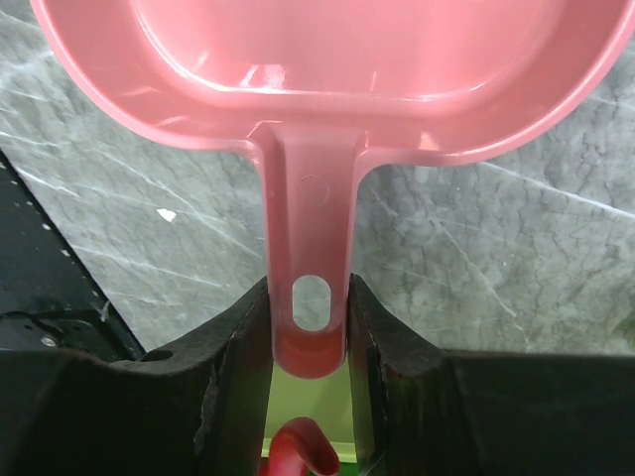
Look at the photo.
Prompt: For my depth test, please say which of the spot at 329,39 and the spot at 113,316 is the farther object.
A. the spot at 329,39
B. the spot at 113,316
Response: B.

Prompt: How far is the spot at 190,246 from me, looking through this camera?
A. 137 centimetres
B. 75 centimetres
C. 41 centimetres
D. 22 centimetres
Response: D.

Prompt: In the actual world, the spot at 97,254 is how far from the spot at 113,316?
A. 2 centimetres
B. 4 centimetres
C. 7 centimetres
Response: C.

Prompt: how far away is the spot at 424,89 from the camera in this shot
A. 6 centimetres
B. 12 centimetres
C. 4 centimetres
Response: B.

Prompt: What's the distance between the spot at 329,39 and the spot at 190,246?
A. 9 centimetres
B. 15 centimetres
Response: B.

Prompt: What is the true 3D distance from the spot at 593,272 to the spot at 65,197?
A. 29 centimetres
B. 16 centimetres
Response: A.

